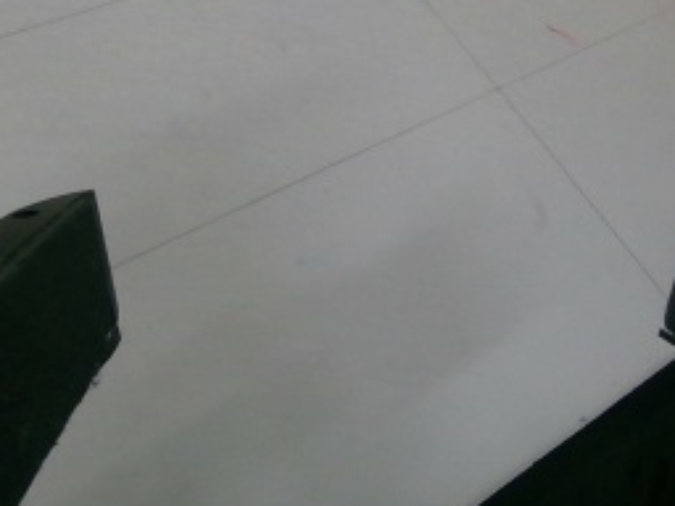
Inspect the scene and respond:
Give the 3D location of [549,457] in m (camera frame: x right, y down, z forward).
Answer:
(0.059, 0.056, 0.154)

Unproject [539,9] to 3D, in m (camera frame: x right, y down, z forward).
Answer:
(0.081, -0.097, 0.228)

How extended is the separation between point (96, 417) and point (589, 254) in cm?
15.4

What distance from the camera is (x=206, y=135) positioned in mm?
186

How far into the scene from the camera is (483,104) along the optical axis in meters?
0.205

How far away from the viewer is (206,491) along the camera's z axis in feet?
0.466

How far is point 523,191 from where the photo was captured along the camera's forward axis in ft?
0.628

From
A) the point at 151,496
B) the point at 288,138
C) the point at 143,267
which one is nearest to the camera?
the point at 151,496

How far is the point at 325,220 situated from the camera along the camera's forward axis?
0.178 metres

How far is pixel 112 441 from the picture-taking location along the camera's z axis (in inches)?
5.69

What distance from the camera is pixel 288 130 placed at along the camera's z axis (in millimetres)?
190

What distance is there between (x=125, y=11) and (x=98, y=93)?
0.118ft

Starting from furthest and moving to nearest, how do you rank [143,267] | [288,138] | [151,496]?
1. [288,138]
2. [143,267]
3. [151,496]

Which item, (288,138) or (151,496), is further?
(288,138)

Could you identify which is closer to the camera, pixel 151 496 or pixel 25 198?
pixel 151 496

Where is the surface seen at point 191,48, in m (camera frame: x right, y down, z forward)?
(-0.050, -0.070, 0.200)

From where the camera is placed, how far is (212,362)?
15.6 centimetres

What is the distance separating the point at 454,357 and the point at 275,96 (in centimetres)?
10.4

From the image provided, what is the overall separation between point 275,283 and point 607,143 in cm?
13.0

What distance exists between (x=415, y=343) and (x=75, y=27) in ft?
0.508

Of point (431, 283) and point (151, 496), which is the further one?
point (431, 283)

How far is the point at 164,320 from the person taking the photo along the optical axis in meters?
0.159

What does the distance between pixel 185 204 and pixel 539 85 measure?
0.441 feet
